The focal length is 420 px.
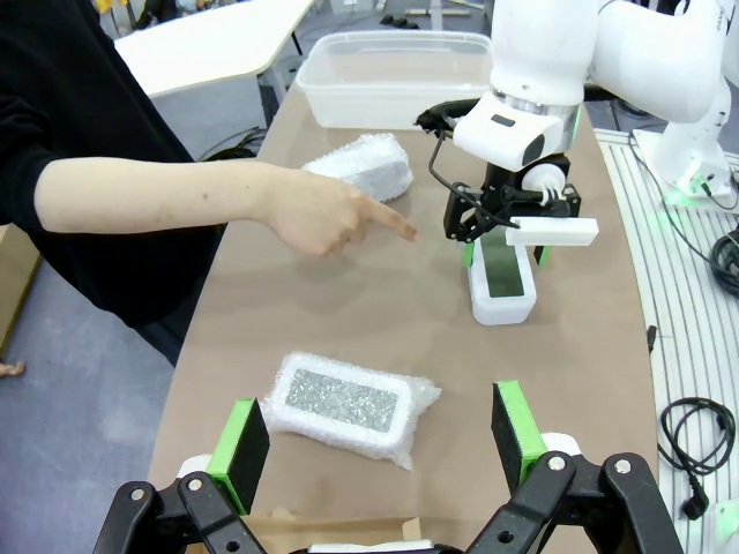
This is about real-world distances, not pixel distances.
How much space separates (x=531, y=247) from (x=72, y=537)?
6.245 ft

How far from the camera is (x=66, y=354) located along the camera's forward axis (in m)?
1.611

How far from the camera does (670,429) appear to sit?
0.499m

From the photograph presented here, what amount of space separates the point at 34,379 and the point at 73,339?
329mm

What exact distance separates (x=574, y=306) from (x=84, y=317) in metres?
2.061

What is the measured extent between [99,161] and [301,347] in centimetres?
32.2

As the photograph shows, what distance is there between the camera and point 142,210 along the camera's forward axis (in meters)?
0.372

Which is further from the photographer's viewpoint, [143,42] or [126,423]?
[126,423]

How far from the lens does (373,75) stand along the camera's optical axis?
2.526ft

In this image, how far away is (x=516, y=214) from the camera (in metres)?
0.339

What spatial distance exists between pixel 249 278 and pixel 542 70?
0.441 meters

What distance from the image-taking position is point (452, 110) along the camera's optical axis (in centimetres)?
37.5

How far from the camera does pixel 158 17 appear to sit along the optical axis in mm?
3271

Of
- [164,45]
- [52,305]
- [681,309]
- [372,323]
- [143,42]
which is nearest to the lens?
[372,323]

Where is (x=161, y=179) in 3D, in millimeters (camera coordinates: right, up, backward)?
(-209, 103, -371)

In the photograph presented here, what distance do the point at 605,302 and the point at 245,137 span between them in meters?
2.081

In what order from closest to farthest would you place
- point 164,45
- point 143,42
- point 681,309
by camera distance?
point 681,309 < point 164,45 < point 143,42

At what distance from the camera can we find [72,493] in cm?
126.4

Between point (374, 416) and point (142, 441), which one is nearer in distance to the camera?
point (374, 416)

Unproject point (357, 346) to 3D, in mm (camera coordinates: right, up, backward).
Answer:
(-18, -74, -493)

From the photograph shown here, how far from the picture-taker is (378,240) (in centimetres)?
57.1

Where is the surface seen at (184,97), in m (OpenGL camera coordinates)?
(-1.315, 1.305, -2.537)
